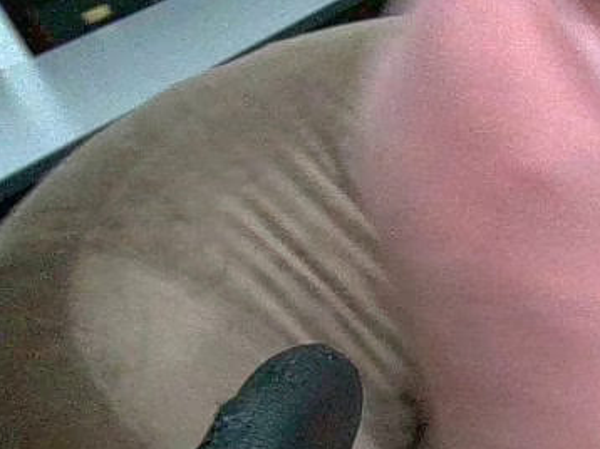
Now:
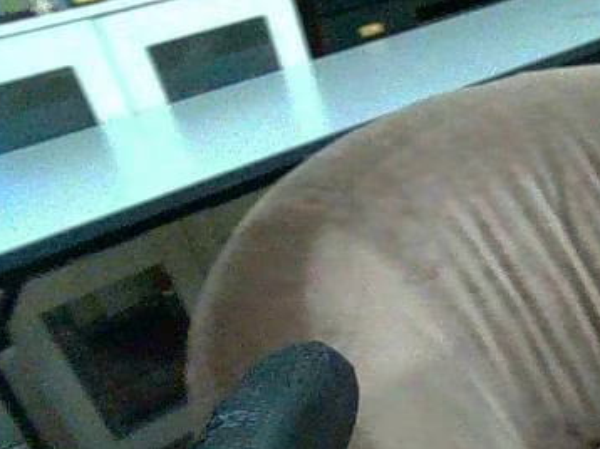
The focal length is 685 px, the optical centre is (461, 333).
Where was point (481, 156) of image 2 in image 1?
[245, 141]
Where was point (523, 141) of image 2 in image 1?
[287, 117]
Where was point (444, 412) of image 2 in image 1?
hidden
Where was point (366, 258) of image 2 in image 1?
[138, 278]
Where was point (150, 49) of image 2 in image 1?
out of view
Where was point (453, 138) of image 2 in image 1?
[209, 127]
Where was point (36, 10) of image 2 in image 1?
out of view
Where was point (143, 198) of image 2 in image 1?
out of view
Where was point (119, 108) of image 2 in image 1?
out of view
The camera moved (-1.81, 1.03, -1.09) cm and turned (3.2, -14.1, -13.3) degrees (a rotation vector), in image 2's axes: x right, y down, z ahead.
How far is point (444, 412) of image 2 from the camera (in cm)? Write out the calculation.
In image 1: hidden, so can't triangulate
Depth: about 46.0 cm
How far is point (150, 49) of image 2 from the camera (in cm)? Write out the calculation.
In image 1: out of view, so can't triangulate
Depth: about 110.3 cm
